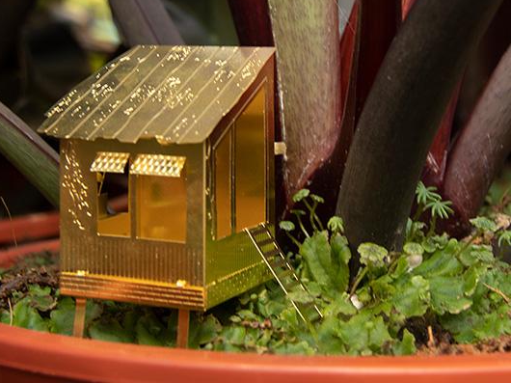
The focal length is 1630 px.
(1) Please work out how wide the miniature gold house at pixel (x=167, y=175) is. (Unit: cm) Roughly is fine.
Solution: I'd estimate 6 cm.
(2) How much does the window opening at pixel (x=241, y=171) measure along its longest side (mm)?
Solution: Approximately 37 mm.
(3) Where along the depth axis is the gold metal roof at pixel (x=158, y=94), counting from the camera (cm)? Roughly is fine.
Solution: Depth: 40 cm.
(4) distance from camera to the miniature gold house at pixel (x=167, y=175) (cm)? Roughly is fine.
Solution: That's 38 cm.
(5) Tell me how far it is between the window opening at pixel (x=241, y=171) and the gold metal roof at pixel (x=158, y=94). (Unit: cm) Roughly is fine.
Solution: Close to 3 cm.
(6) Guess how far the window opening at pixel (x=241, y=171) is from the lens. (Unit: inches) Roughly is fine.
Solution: I'd estimate 16 in.
